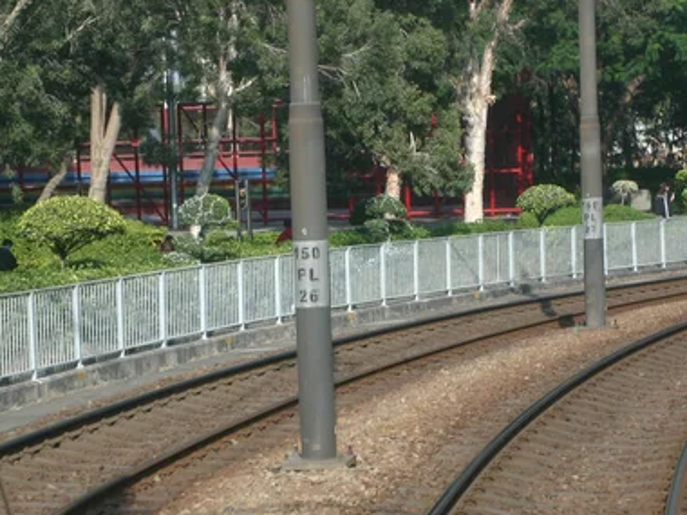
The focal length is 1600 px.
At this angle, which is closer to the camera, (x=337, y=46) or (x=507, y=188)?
(x=337, y=46)

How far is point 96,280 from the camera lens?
70.7ft

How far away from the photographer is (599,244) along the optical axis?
2618 cm

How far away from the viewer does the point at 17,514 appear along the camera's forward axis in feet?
41.8

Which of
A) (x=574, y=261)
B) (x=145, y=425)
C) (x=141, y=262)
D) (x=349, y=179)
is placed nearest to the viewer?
(x=145, y=425)

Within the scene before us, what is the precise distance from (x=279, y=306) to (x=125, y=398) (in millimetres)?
8229

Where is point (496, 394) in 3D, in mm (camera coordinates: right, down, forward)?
(1813, 1633, 19034)

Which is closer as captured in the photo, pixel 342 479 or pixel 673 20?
pixel 342 479

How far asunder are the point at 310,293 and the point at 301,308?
16 centimetres

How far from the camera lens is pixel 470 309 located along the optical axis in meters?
29.7

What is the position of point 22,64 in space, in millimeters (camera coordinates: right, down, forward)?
(-7424, -4481, 36711)

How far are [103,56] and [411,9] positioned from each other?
34.8 ft

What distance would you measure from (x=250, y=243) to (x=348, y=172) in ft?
70.4

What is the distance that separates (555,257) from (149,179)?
1285 inches

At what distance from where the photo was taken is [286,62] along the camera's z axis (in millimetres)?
37840

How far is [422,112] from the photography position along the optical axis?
4306 centimetres

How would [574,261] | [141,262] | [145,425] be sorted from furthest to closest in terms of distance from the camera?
[574,261] > [141,262] > [145,425]

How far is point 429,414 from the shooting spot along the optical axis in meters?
17.5

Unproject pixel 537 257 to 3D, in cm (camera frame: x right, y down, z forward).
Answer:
(432, 0, 3578)

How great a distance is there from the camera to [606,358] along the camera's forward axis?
21.5 metres

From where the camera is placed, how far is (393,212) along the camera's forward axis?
40156 mm

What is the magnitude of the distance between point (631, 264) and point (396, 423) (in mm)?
22654

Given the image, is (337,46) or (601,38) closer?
(337,46)
